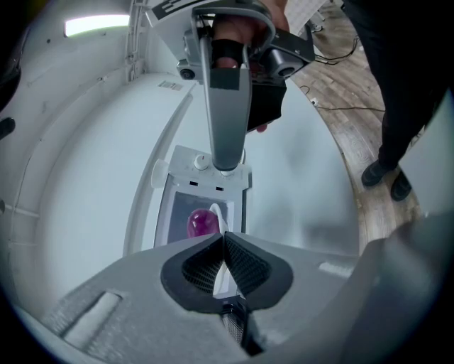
(1) Can you tell how far the eggplant located at 202,222 is from the camera?
A: 5 centimetres B: 3 centimetres C: 14 centimetres D: 8 centimetres
Solution: C: 14 centimetres
(2) please estimate depth for the spot at pixel 200,157
A: 17 centimetres B: 28 centimetres
Solution: B: 28 centimetres
(3) Can you tell how far the spot at pixel 292,202 is from the camera?
A: 11 centimetres B: 6 centimetres C: 20 centimetres
Solution: C: 20 centimetres
(4) What depth would a depth sensor at the camera report for the spot at pixel 169,240?
A: 57 centimetres B: 37 centimetres C: 23 centimetres D: 15 centimetres
Solution: C: 23 centimetres
(5) Compute the depth of the spot at pixel 138,235 in camera coordinates.
A: 93 centimetres B: 204 centimetres C: 448 centimetres
Solution: A: 93 centimetres
